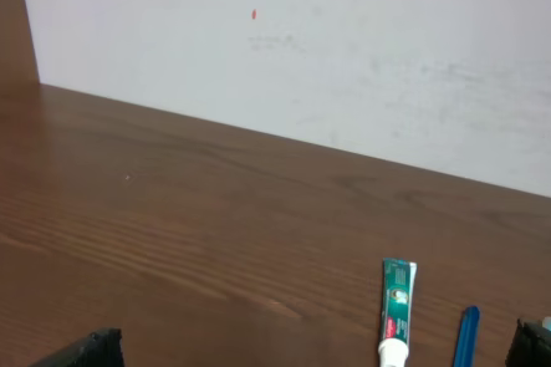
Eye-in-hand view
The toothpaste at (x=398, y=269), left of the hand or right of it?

Right

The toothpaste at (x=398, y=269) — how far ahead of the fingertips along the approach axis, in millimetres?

237 millimeters

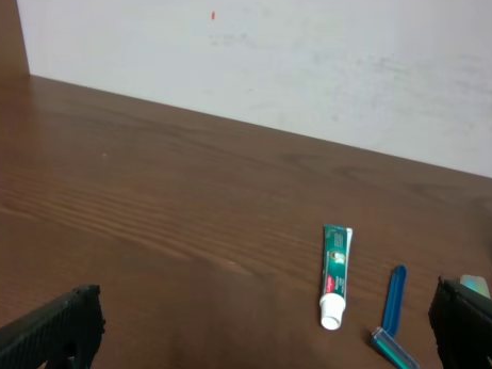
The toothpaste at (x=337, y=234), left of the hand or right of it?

Right

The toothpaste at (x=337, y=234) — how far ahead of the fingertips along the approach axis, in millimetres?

237 millimeters

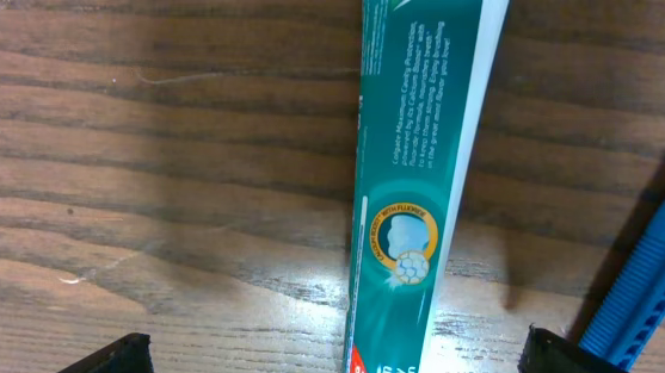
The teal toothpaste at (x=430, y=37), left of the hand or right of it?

Right

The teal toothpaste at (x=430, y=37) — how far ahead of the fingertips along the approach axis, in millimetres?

13 millimeters

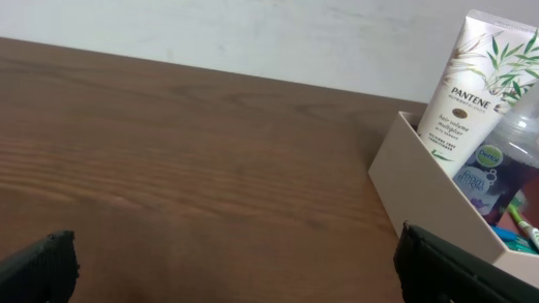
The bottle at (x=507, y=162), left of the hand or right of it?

Right

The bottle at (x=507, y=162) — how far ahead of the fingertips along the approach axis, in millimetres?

213 millimeters

